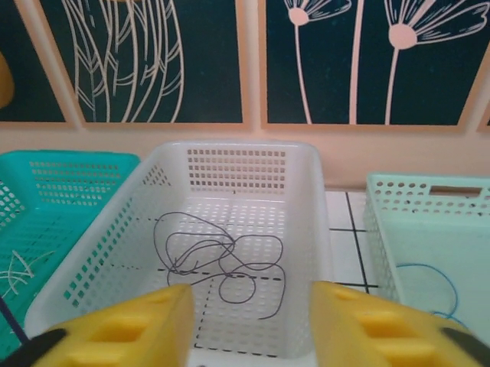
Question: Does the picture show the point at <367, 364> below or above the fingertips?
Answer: Below.

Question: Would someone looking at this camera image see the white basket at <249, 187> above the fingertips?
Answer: Yes.

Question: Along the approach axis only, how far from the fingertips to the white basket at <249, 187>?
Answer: 40.2 cm.

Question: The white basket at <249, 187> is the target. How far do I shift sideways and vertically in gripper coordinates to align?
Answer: 0.4 cm right, then 16.4 cm down.

